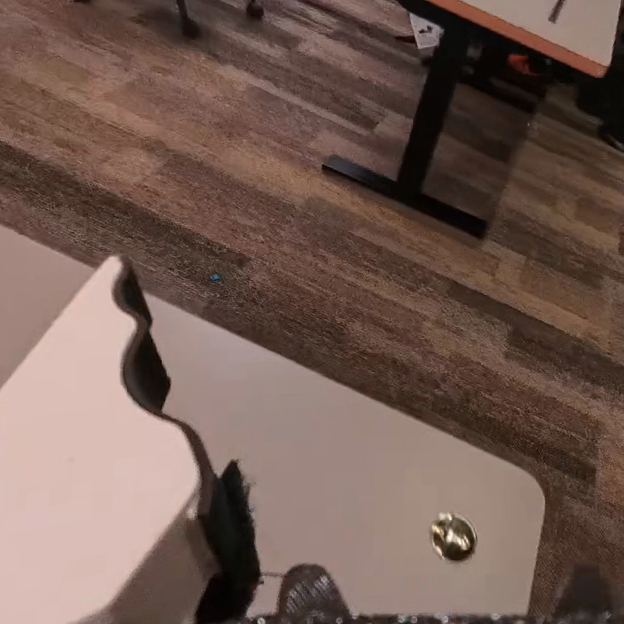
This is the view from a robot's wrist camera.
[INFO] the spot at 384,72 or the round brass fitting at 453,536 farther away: the spot at 384,72
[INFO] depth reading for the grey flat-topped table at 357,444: 0.4 metres
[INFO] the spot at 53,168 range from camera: 1.6 metres
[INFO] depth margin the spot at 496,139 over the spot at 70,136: 0.4 metres
